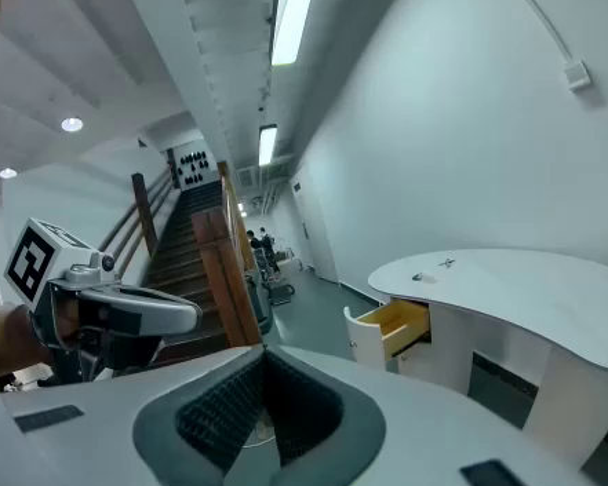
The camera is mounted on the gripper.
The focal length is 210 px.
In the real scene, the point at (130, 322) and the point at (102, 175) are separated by 3.13 meters, point to point.
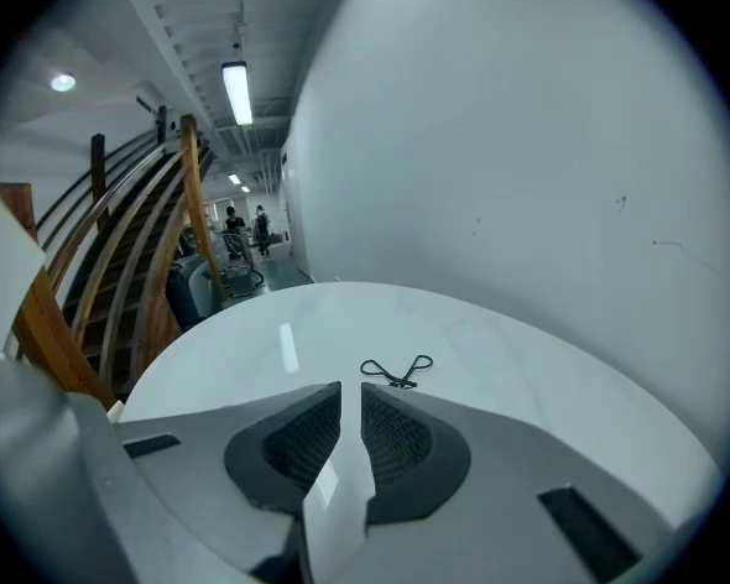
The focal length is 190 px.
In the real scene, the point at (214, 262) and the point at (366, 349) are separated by 2.48 meters, point to point.
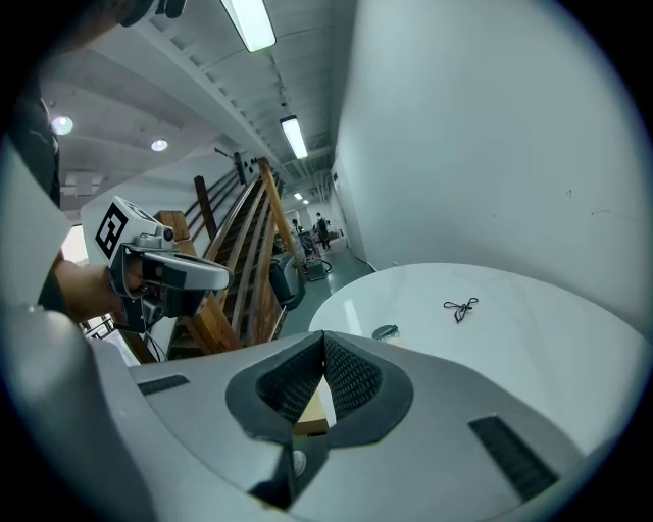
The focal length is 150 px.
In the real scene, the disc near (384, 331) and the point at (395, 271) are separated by 0.31 meters, point to point.
